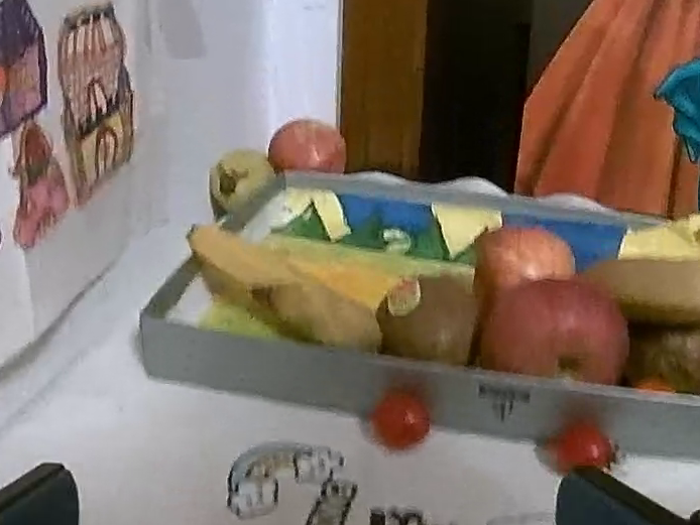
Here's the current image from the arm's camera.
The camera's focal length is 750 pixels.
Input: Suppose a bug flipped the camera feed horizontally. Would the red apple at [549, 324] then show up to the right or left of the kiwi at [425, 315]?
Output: left
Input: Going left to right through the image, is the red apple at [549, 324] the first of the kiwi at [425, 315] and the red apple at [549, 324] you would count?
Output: no
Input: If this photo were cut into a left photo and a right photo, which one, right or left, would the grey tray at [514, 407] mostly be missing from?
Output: left
